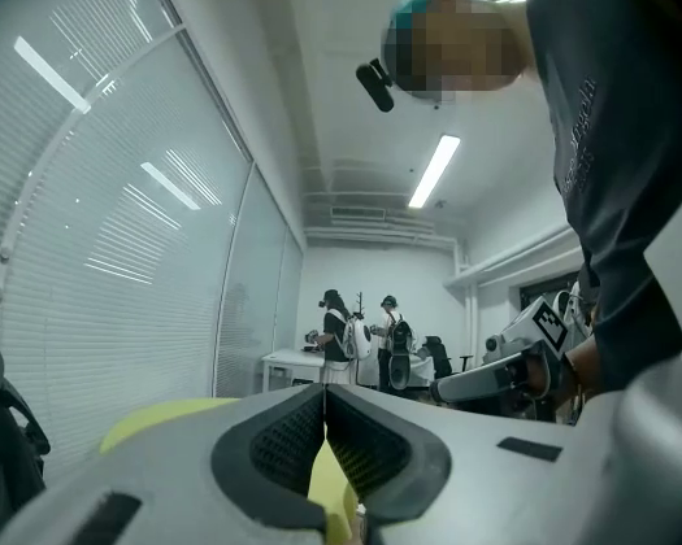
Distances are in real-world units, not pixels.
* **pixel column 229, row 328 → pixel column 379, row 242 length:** 3.06 m
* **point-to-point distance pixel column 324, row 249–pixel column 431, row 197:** 2.06 m
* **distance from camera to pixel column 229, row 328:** 1.20 m
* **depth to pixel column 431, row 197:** 3.03 m
